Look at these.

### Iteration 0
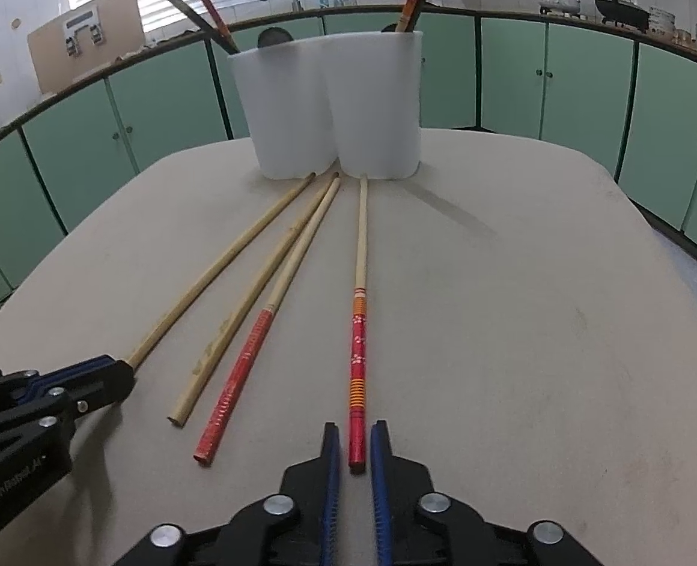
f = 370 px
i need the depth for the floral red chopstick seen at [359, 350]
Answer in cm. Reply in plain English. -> The z-distance from the camera to the floral red chopstick seen at [359, 350] is 15 cm.
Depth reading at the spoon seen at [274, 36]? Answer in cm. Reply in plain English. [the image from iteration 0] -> In camera coordinates, the spoon seen at [274, 36] has a depth of 22 cm.
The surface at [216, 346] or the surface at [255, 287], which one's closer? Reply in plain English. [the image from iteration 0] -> Looking at the surface at [255, 287] and the surface at [216, 346], the camera sits closer to the surface at [216, 346].

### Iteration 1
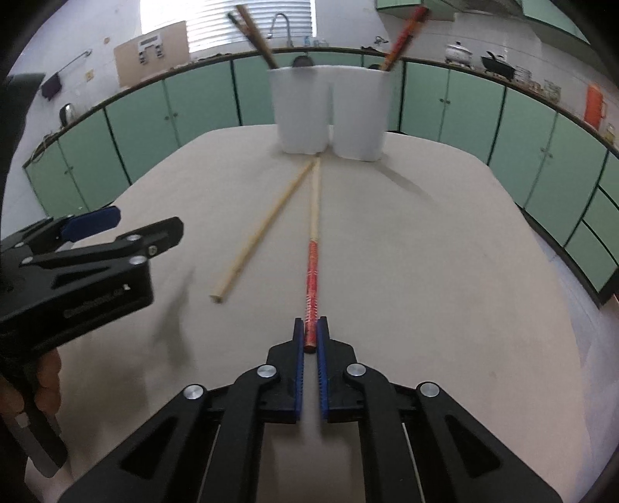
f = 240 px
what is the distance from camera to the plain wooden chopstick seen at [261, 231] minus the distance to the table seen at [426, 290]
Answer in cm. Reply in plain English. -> The camera's distance to the plain wooden chopstick seen at [261, 231] is greater than its distance to the table seen at [426, 290] by 4 cm.

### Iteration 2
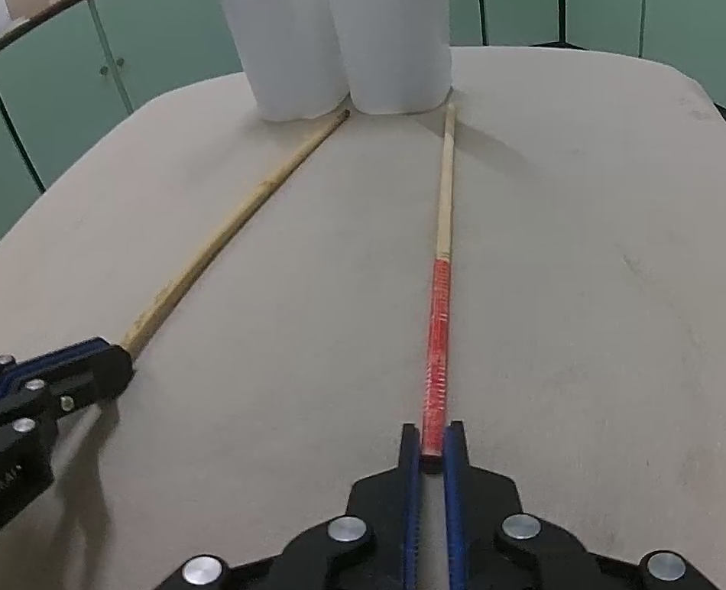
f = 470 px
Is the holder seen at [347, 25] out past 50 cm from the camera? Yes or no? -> No
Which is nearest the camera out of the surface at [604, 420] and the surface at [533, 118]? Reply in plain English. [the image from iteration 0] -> Checking the surface at [604, 420] against the surface at [533, 118], the one with less depth is the surface at [604, 420].
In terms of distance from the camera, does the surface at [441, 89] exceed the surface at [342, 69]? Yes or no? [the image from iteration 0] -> Yes

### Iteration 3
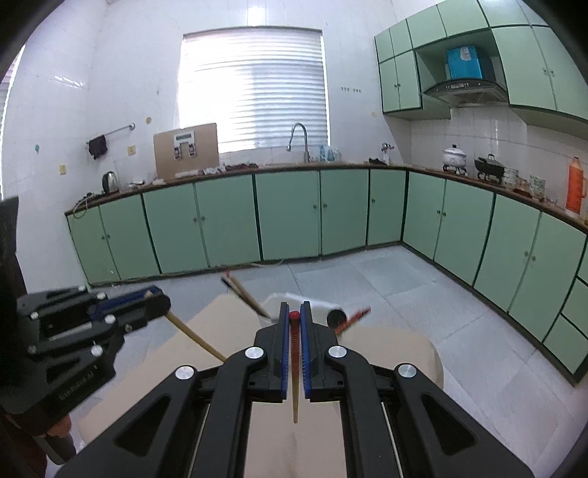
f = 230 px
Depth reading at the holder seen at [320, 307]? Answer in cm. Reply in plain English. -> The camera is separated from the holder seen at [320, 307] by 37 cm.
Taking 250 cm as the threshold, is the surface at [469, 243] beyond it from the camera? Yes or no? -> No
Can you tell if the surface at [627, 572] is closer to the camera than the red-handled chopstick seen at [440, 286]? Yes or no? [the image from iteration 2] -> Yes
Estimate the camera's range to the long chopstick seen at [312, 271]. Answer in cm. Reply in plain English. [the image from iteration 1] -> The camera sees the long chopstick seen at [312, 271] at a depth of 15 cm.
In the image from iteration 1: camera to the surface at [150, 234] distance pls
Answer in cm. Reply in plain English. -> Along the camera's viewing axis, the surface at [150, 234] is 11 cm out.
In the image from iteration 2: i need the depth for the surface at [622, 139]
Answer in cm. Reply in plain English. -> Looking through the camera, the surface at [622, 139] is about 22 cm away.
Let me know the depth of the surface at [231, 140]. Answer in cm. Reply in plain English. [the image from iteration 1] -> The surface at [231, 140] sits 37 cm from the camera.
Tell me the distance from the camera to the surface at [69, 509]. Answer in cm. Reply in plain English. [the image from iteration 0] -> As far as I can tell, the surface at [69, 509] is 10 cm from the camera.
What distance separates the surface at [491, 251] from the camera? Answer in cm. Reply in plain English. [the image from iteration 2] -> The depth of the surface at [491, 251] is 17 cm.
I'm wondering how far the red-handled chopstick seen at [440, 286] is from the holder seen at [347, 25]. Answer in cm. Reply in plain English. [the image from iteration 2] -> The direct distance between the holder seen at [347, 25] and the red-handled chopstick seen at [440, 286] works out to 19 cm.
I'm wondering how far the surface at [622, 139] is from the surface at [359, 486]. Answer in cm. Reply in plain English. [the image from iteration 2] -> The surface at [359, 486] and the surface at [622, 139] are 23 cm apart.
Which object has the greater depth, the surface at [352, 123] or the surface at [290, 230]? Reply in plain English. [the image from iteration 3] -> When the surface at [352, 123] and the surface at [290, 230] are compared by camera distance, the farther is the surface at [352, 123].
